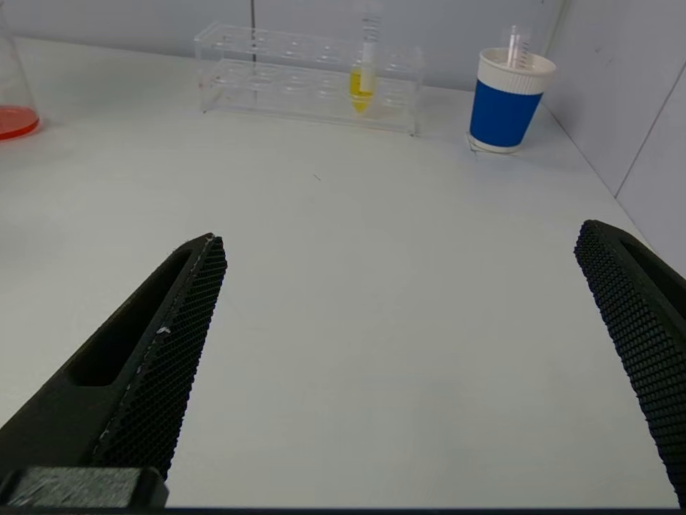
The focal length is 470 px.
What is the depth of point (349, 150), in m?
0.470
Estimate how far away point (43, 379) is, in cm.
23.5
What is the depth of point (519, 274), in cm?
34.8
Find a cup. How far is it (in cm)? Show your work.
Position in the image: (511, 88)
Edges: (504, 152), (517, 68)
Size in the image = sqrt((517 - 504)^2 + (152 - 68)^2) = 85 px
Physical size ≈ 8.8 cm
Depth = focal length * physical size / size in the image = 470 * 8.8 / 85 = 48.7 cm
